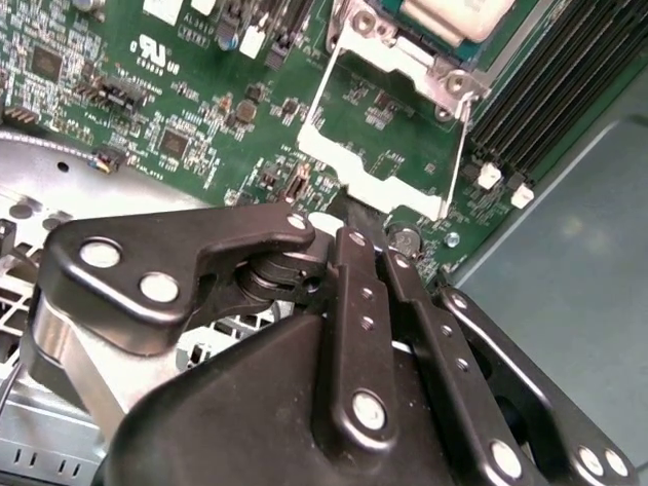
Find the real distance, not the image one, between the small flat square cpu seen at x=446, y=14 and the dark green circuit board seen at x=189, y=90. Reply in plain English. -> The segment joining the small flat square cpu seen at x=446, y=14 and the dark green circuit board seen at x=189, y=90 has a length of 4.3 in.
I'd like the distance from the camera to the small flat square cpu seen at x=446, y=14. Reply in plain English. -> The small flat square cpu seen at x=446, y=14 is at a depth of 6.0 in.
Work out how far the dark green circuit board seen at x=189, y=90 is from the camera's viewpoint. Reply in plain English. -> In camera coordinates, the dark green circuit board seen at x=189, y=90 has a depth of 6.9 in.
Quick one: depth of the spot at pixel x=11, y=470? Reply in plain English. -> The image puts the spot at pixel x=11, y=470 at a depth of 7.3 in.
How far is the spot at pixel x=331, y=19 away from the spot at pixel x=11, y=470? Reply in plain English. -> In the real scene, the spot at pixel x=331, y=19 and the spot at pixel x=11, y=470 are separated by 9.6 in, point to point.
